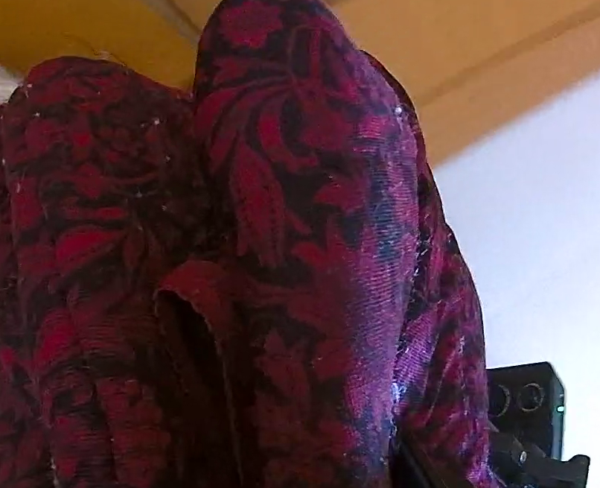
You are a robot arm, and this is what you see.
Question: From the dark red patterned garment at (225, 346), how far is the spot at (526, 71)? Measure in m. Digits only.
Answer: 1.100

Question: Estimate the distance from the camera to the spot at (74, 381). Measure in m. Digits only.
Answer: 0.075

Question: Tell me which of the spot at (97, 310) and the spot at (413, 0) is more distant from the lens.
Answer: spot at (413, 0)

Question: Which has the larger depth value, the dark red patterned garment at (225, 346) or the spot at (526, 71)?
Answer: spot at (526, 71)

Question: Estimate the distance from the camera to the spot at (135, 3). Measure in m. Digits only.
Answer: 0.419

Question: does the spot at (99, 383) sit further than 0.11 metres away from the lens
(yes/no)
Answer: no

Question: Measure how far the spot at (413, 0) and the spot at (174, 357) are from each other. Measure in m. Digits only.
Answer: 0.674

Question: Could you estimate how far the spot at (174, 357) is from the camera? Measure in m. Digits only.
Answer: 0.083

